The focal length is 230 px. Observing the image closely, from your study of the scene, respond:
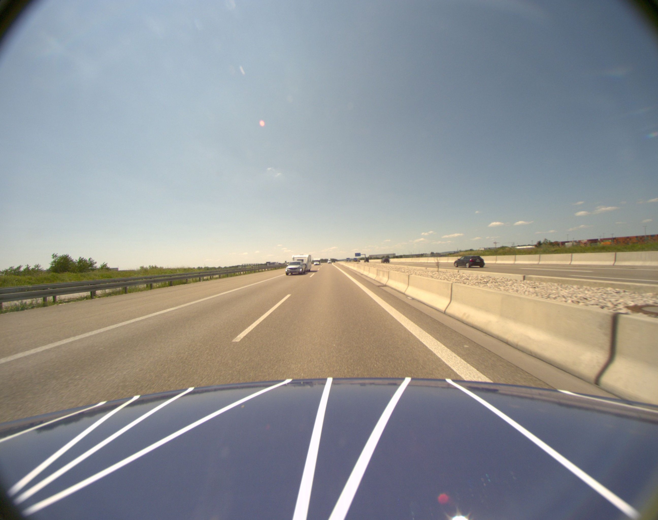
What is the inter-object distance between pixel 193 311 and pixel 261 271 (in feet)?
106

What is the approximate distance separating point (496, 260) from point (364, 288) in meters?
18.1

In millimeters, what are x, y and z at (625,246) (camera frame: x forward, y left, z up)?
(21866, -27955, 1564)

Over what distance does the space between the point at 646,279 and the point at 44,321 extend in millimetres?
25306

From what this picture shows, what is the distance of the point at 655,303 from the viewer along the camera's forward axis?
3.91 m

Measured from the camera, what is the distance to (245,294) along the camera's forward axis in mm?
12153

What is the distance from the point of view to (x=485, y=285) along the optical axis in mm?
6731

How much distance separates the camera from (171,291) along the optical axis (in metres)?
14.7

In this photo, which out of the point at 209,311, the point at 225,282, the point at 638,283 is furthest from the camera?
the point at 225,282

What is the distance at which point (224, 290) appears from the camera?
571 inches

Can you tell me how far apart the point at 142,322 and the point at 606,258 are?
32561mm

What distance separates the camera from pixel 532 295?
5265mm

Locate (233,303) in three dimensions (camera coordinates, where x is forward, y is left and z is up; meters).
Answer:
(9.59, 4.03, -1.70)

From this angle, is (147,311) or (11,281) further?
(11,281)

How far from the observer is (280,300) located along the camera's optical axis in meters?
9.85

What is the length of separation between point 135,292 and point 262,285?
8.33m

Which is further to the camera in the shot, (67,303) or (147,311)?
(67,303)

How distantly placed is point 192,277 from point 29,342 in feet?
53.2

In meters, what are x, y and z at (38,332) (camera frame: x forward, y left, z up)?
(6.33, 7.99, -1.90)

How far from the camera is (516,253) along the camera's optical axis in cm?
3407

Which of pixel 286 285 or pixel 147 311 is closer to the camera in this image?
pixel 147 311

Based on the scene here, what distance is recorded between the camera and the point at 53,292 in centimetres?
1191

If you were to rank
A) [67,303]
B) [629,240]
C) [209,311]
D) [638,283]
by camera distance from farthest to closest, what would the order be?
[629,240], [67,303], [638,283], [209,311]
